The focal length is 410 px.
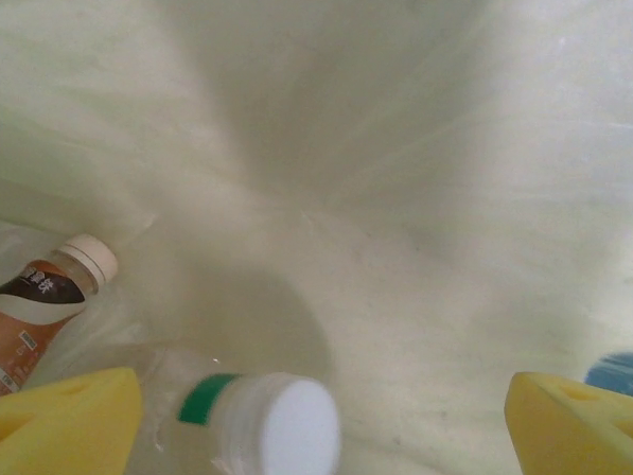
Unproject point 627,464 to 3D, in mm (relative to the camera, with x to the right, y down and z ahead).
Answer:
(44, 32, 57)

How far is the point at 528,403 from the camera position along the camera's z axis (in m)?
0.083

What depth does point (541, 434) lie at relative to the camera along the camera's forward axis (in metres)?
0.078

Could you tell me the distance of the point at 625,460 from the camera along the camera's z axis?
58 mm

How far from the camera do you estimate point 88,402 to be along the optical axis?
0.075 m

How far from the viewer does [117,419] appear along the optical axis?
0.085 metres

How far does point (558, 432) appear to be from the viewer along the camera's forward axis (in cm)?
7.3

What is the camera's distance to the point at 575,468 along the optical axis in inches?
2.69

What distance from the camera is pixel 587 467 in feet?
0.214

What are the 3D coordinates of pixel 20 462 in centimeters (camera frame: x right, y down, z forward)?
(-4.3, 3.3, 5.9)

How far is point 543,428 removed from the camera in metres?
0.077
